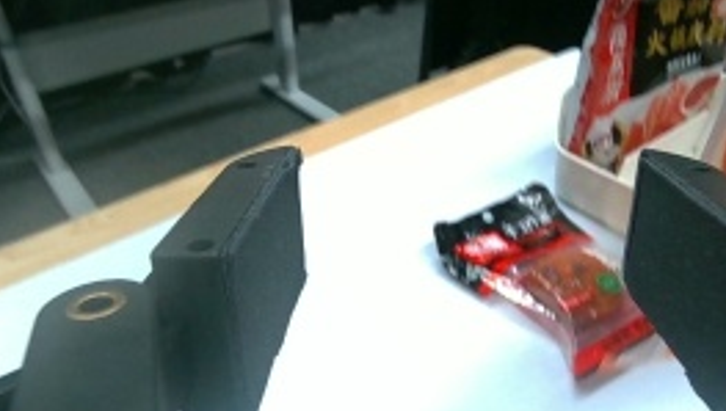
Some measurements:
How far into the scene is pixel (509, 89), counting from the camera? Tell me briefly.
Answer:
The camera sees pixel (509, 89) at a depth of 65.8 centimetres.
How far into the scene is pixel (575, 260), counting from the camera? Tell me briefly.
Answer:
The camera sees pixel (575, 260) at a depth of 39.4 centimetres.
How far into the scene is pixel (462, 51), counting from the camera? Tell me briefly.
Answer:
The camera sees pixel (462, 51) at a depth of 169.4 centimetres.
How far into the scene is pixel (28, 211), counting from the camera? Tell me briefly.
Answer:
The camera sees pixel (28, 211) at a depth of 163.5 centimetres.
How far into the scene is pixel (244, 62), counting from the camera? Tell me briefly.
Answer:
The camera sees pixel (244, 62) at a depth of 237.8 centimetres.
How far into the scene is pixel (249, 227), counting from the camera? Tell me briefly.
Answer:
The camera sees pixel (249, 227) at a depth of 8.4 centimetres.
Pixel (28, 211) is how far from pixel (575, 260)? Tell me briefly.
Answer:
The straight-line distance between pixel (575, 260) and pixel (28, 211) is 159.0 centimetres.
